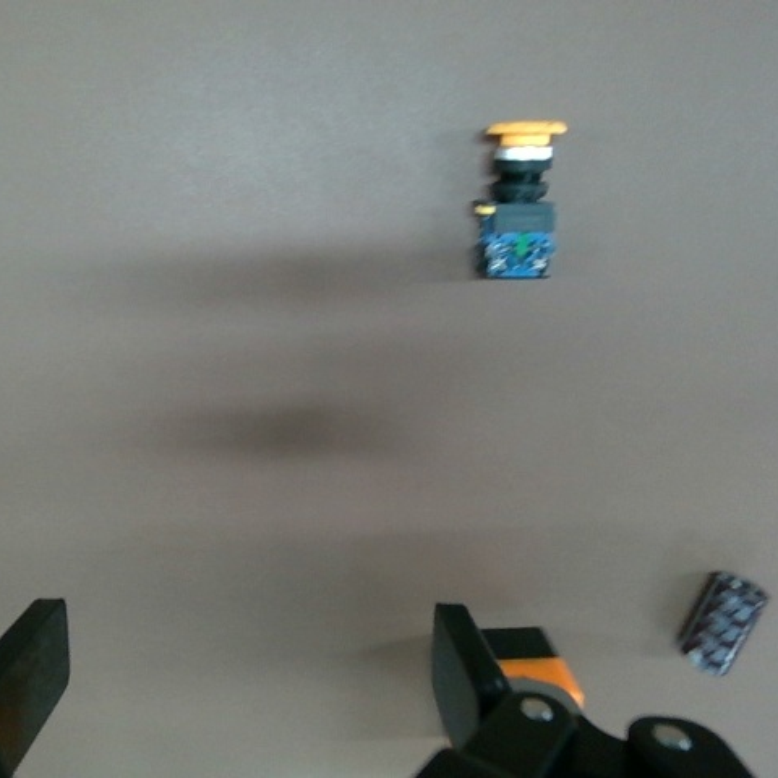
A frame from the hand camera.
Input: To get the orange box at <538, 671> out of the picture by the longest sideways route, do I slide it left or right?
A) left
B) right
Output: A
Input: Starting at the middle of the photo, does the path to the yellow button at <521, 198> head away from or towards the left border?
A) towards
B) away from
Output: B
